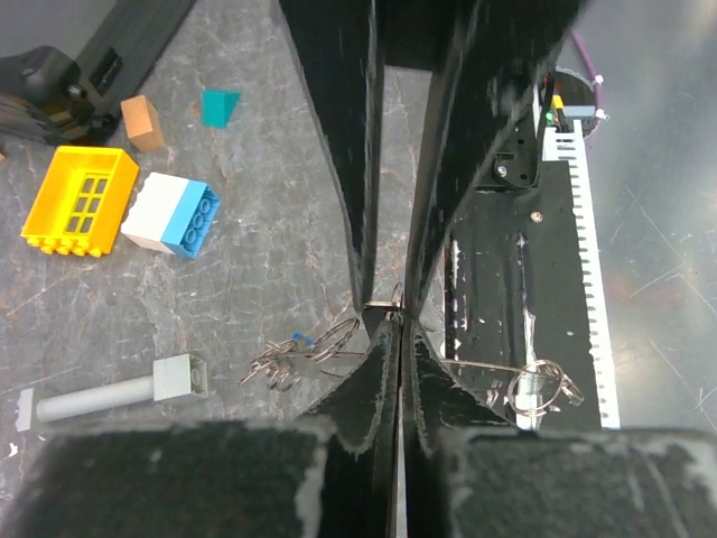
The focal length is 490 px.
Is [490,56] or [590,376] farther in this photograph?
[590,376]

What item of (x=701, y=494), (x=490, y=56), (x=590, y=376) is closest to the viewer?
(x=701, y=494)

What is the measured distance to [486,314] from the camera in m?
0.40

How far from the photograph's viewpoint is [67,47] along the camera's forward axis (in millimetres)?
456

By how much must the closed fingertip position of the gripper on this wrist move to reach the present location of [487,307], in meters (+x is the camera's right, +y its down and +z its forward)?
(0.097, 0.014, 0.255)

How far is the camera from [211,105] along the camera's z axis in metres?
0.52

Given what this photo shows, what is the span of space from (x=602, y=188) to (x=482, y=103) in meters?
0.39

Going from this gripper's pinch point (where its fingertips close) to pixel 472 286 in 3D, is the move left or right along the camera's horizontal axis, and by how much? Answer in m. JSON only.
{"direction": "right", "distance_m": 0.086}

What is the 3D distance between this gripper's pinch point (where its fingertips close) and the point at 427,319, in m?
0.27

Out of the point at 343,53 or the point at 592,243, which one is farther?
the point at 592,243

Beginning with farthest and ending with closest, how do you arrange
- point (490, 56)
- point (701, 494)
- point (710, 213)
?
point (710, 213), point (490, 56), point (701, 494)

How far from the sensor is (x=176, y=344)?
43.3 centimetres

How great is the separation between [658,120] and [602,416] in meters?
0.30

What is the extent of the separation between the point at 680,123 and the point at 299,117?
38.3 cm

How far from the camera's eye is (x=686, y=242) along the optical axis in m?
0.40

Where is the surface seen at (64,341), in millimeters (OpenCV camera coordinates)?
(-255, 63, 448)

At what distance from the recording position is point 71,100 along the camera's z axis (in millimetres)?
467

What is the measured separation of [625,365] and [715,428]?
7.7cm

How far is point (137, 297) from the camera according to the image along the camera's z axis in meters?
0.46

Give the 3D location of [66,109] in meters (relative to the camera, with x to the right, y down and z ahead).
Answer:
(-0.264, -0.145, 0.467)

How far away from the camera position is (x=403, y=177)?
466 mm

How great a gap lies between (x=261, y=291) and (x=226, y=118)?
0.20 meters

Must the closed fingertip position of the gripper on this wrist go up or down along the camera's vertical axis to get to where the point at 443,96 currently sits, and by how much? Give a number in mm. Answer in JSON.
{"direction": "up", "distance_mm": 55}

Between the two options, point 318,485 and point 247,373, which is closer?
point 318,485

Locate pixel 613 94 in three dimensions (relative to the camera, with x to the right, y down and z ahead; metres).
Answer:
(0.260, -0.178, 0.468)

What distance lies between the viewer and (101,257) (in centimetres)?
47.7

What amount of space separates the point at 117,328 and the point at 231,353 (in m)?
0.11
